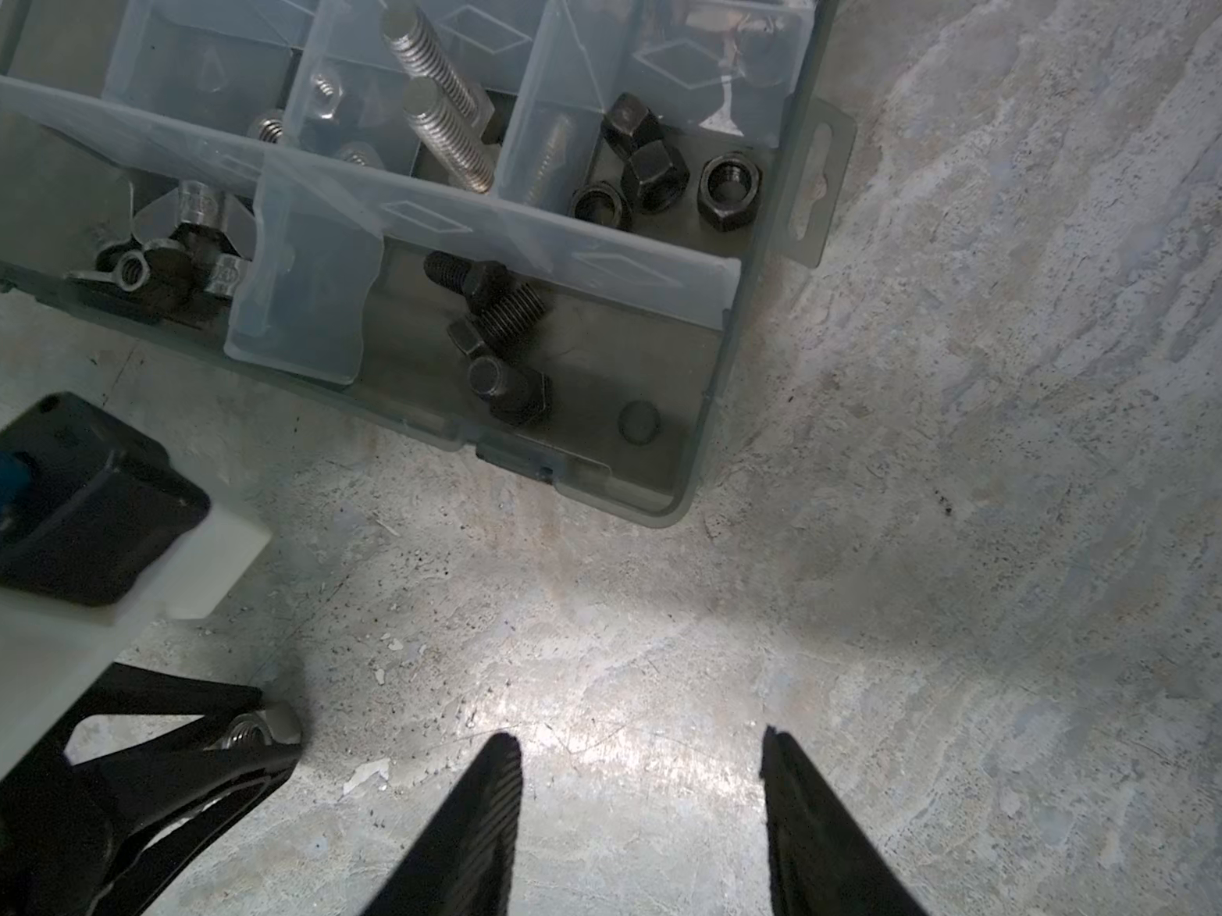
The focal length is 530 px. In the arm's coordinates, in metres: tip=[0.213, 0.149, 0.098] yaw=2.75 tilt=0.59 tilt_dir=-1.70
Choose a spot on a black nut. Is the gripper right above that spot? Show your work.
Black nut: at (732, 177)
Where the gripper would land: (674, 640)
Gap right in the image ≈ 0.024 m
Gap up in the image ≈ 0.153 m
Image right, in the arm's axes = (cos(yaw), sin(yaw)) = (cos(2.75), sin(2.75)) = (-0.924, 0.382)
Image up, in the arm's axes = (-sin(yaw), cos(yaw)) = (-0.382, -0.924)
Move = gap right × image right + gap up × image up = 0.024 × (-0.924, 0.382) + 0.153 × (-0.382, -0.924) = (-0.081, -0.132) m
Target = tip + move = (0.213, 0.149) + (-0.081, -0.132) = (0.132, 0.017) m
Distance to move = √((-0.081)² + (-0.132)²) = 0.155 m
Lined up (within 0.02 m)? 0.155 ≥ 0.02, so no
